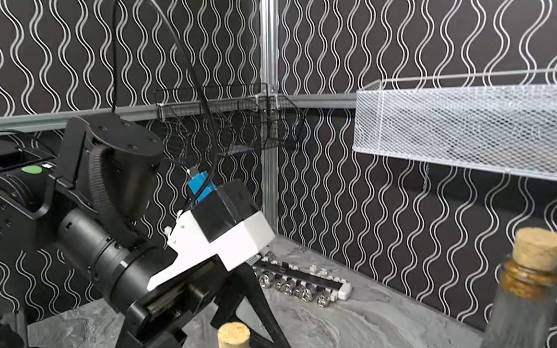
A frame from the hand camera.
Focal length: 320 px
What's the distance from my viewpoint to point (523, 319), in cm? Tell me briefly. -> The camera sees point (523, 319) at a depth of 21.1cm.
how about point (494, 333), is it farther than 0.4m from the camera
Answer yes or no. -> no
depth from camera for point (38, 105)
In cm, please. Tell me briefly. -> Point (38, 105) lies at roughly 60.2cm from the camera.
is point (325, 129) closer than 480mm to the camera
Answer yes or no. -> no
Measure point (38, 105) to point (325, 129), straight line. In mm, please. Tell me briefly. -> A string stretched from point (38, 105) to point (325, 129) would measure 673mm.
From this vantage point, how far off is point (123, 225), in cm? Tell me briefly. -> In camera coordinates, point (123, 225) has a depth of 23.1cm.
